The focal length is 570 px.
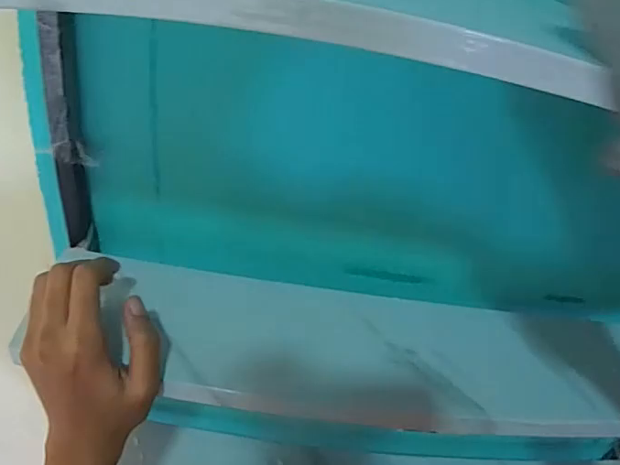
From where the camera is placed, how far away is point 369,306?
39.5 cm

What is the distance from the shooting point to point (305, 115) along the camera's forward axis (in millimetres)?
338

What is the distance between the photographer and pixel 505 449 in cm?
56.8

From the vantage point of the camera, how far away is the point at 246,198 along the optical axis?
38.3 cm

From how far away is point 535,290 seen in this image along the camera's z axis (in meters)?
0.422

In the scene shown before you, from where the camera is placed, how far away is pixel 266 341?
1.153 feet

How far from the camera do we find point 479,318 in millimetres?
399

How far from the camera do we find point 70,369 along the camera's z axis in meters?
0.272

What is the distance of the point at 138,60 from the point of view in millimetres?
313
